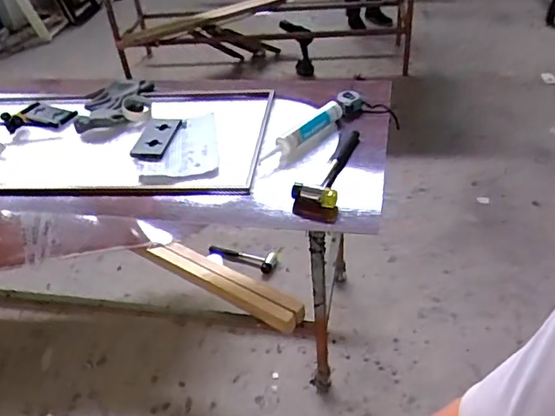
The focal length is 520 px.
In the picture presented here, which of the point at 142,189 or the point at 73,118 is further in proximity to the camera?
the point at 73,118

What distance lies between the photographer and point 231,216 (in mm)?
1234

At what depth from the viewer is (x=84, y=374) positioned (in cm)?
175.0

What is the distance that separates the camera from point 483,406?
13.86 inches

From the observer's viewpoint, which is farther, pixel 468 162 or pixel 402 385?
pixel 468 162

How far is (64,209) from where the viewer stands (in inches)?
51.24

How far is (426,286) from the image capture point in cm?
195.9

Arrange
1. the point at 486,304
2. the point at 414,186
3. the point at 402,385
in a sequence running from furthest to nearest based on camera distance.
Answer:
the point at 414,186 → the point at 486,304 → the point at 402,385

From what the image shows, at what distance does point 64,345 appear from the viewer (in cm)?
199.5

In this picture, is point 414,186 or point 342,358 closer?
point 342,358

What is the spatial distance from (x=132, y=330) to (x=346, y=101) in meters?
1.148

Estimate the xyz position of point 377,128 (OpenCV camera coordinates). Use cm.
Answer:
(26.2, -20.8, 136.8)

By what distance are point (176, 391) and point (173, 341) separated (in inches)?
7.25

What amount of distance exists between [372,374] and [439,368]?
0.220 metres

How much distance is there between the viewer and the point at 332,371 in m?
1.710

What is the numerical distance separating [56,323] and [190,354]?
0.580m

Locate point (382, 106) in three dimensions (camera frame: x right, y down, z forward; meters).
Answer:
(0.287, -0.278, 1.441)

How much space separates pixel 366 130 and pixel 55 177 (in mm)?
830

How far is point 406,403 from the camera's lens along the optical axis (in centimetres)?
162.9

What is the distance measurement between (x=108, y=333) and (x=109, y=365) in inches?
9.60

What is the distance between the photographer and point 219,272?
1612 millimetres

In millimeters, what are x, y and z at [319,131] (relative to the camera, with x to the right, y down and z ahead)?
(109, -198, 1358)

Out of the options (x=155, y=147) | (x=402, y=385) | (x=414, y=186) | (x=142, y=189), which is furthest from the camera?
(x=414, y=186)
